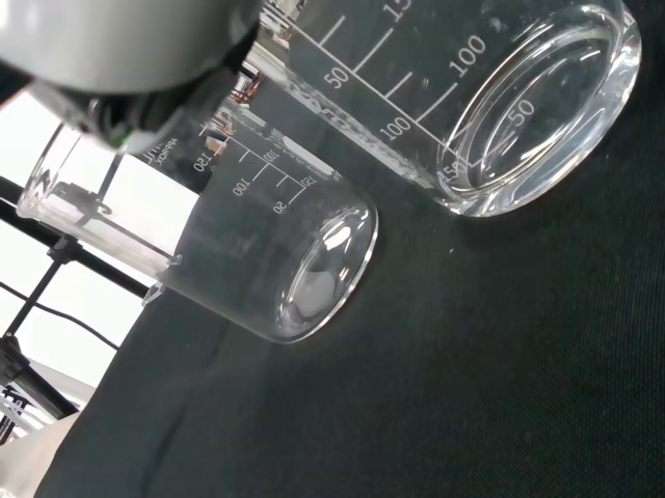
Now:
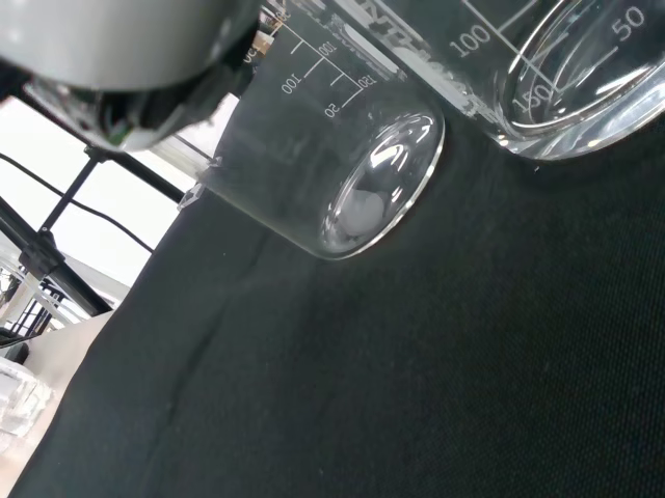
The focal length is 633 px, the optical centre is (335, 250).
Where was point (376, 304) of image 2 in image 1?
[326, 381]
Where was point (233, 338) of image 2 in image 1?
[198, 427]
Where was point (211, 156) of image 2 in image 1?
[171, 254]
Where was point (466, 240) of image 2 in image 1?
[398, 317]
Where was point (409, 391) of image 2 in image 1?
[356, 459]
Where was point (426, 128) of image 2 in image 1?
[364, 217]
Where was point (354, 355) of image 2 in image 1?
[309, 431]
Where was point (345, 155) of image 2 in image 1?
[293, 247]
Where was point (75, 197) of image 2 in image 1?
[39, 300]
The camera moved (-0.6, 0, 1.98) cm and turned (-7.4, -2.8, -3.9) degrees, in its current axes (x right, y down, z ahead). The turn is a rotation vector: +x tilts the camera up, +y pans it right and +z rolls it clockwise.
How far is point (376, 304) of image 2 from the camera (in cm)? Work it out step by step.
Match in image 1: (326, 381)
Lens distortion: small
Without the rotation = (326, 381) rotated by (7.4, 2.8, 3.9) degrees = (351, 298)
Shift in x = 351 - 376 = -25 px
Pixels from centre = 351 - 335 = 16 px
Depth = (focal length × move right - pixels from centre × move ahead) / shift = (633 × (-0.6) - 16 × 1.98) / (-25) = (-379.8 - 31.68) / (-25) = -411.48 / (-25) = 16.5 cm
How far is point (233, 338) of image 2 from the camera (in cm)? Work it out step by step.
Match in image 1: (198, 427)
Lens distortion: small
Without the rotation = (198, 427) rotated by (7.4, 2.8, 3.9) degrees = (225, 332)
Shift in x = 225 - 233 = -8 px, too small to triangulate
Depth by eye ≈ 24.1 cm
